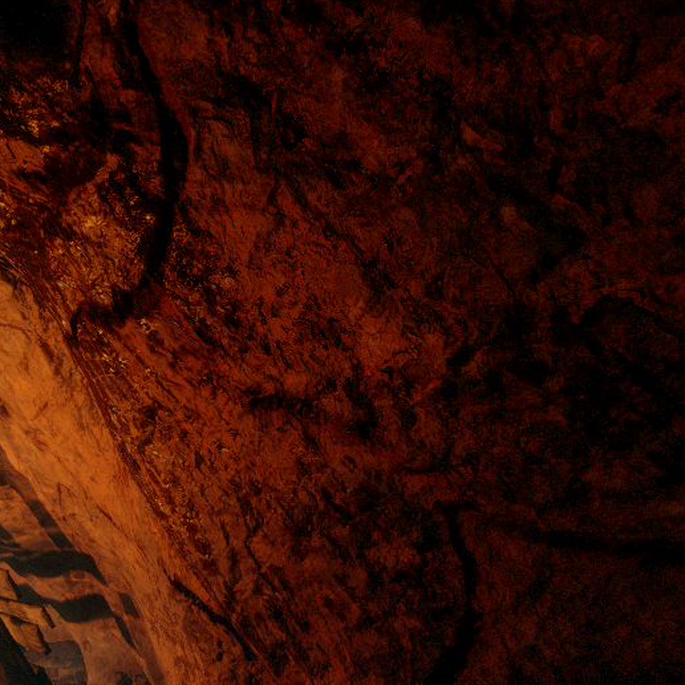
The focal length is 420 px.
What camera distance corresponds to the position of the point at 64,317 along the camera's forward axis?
6.49 feet

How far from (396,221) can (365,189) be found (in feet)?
0.38

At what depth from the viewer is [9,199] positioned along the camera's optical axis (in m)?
1.60

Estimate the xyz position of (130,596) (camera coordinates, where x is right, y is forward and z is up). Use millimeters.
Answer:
(-1722, 3409, -2057)

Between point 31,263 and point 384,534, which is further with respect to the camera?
point 31,263

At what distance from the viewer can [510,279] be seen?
1.05 m

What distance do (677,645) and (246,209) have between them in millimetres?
1889

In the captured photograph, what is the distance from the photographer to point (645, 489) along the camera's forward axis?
121 centimetres

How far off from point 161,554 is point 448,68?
256 cm

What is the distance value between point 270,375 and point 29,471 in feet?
9.19

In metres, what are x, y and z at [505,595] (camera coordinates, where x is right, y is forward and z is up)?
(0.56, 1.52, -0.88)

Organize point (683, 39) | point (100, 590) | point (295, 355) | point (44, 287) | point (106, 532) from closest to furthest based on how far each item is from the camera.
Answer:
point (683, 39), point (295, 355), point (44, 287), point (106, 532), point (100, 590)

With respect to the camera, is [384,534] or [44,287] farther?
[44,287]

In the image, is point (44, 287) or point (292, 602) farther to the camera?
point (44, 287)

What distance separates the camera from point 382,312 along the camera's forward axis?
46.8 inches

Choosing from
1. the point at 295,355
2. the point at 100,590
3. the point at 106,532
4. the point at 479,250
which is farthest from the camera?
the point at 100,590

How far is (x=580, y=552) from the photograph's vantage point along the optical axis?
1405mm

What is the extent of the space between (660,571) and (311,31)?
1.81 m

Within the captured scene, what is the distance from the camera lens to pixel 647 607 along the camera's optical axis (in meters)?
1.39

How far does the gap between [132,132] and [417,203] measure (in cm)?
93

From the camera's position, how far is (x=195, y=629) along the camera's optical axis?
2332 mm

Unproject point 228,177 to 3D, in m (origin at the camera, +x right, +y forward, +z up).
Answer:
(-0.34, 1.23, 0.49)

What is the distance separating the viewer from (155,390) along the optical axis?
1.77m
